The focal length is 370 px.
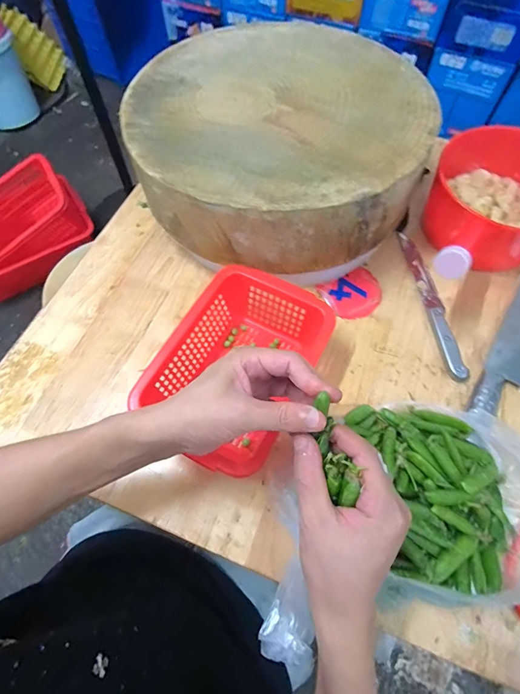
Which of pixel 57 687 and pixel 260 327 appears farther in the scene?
pixel 260 327

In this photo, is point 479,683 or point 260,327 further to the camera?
point 479,683

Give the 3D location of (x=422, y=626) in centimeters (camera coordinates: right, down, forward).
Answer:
(15.8, 27.3, 36.3)

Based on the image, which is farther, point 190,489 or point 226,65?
point 226,65

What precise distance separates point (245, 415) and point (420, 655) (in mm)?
1038

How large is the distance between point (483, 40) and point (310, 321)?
1.107 m

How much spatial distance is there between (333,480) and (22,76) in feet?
7.674

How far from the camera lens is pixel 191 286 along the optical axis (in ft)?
1.815

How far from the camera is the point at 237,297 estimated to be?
0.488 m

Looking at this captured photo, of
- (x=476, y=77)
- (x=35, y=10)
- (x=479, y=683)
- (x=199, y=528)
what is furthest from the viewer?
(x=35, y=10)

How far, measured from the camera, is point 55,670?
25.6 cm

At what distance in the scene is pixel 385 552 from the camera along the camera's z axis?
0.249 metres

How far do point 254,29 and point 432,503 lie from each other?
723 mm

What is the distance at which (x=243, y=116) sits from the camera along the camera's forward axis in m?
0.500

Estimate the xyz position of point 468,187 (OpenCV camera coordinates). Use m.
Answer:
(0.321, -0.246, 0.574)

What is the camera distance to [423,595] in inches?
13.60

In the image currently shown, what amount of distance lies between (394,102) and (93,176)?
1629 millimetres

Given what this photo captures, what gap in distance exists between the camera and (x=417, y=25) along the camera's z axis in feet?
3.432

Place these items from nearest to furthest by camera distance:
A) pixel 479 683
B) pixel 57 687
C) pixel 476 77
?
pixel 57 687, pixel 479 683, pixel 476 77

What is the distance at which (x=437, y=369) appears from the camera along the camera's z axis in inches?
19.13

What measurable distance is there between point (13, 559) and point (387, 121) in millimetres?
1315

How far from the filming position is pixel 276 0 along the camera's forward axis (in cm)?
111.6

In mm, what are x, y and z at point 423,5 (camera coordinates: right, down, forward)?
(441, -921, 1004)
